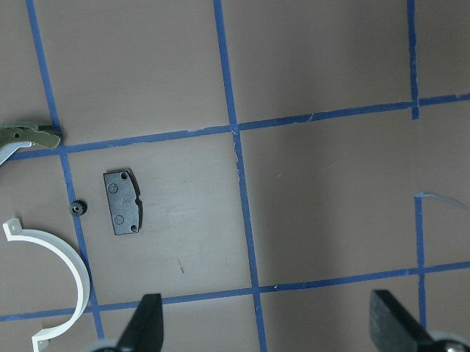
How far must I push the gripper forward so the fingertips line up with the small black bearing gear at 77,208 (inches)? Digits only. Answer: 12.2
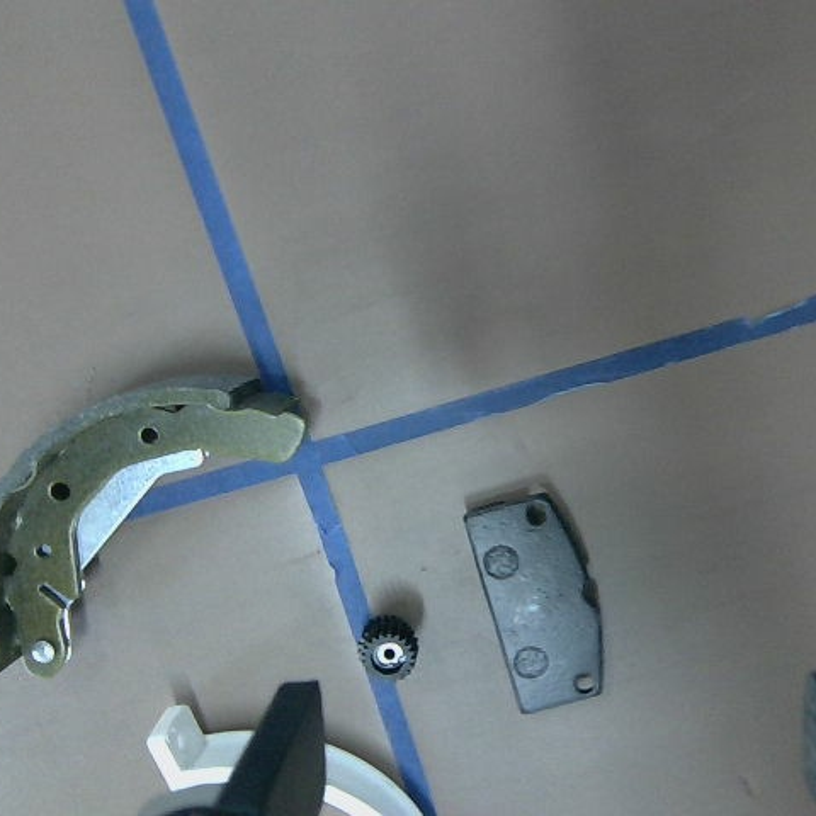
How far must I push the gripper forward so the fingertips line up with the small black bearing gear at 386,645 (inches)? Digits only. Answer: 5.5
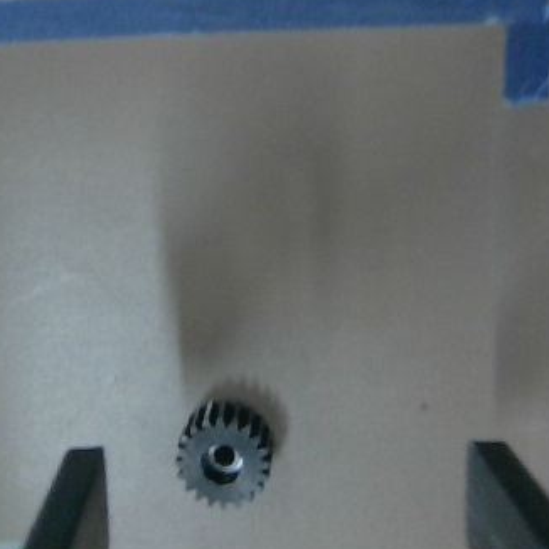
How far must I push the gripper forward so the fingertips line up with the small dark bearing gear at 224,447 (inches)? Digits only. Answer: 0.8
